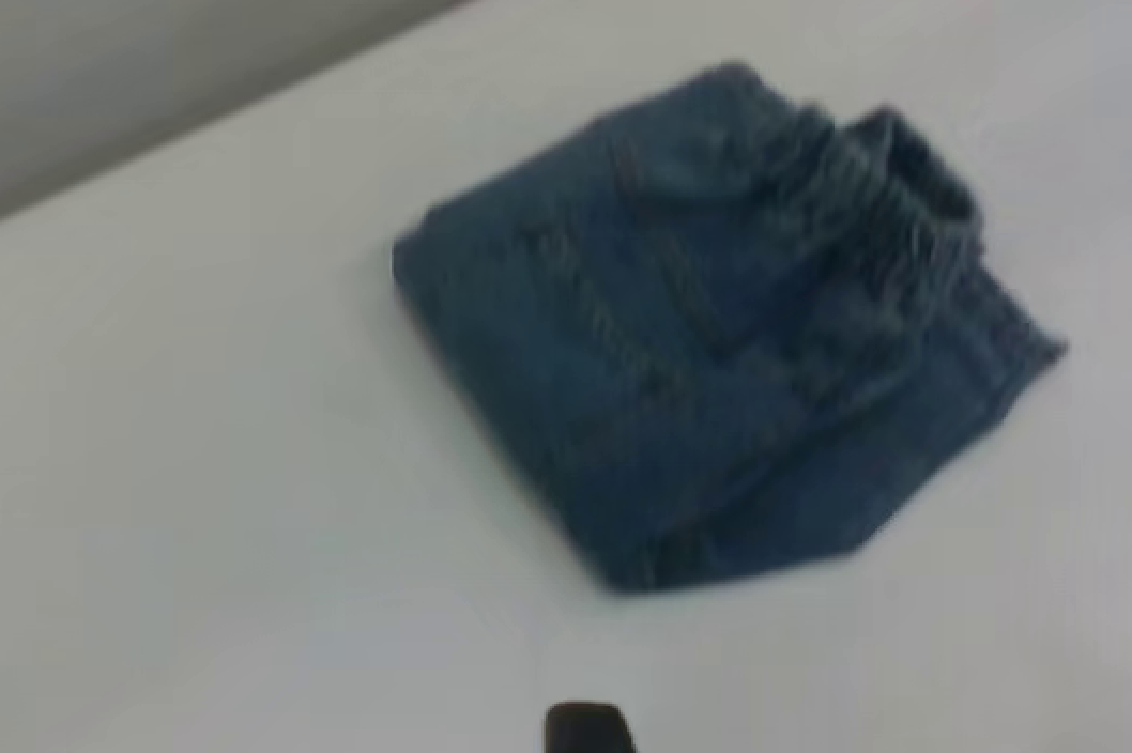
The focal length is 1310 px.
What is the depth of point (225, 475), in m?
0.649
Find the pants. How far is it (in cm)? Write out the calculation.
Location: (705, 324)
Edge pixels: (510, 459), (966, 185)
Size in the image = √((966 − 510)² + (459 − 185)²) = 532 px
Actual size ≈ 25.0 cm
Depth = focal length × actual size ÷ size in the image = 1310 × 25.0 ÷ 532 = 61.6 cm
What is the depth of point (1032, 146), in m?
0.721
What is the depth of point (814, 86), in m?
0.738
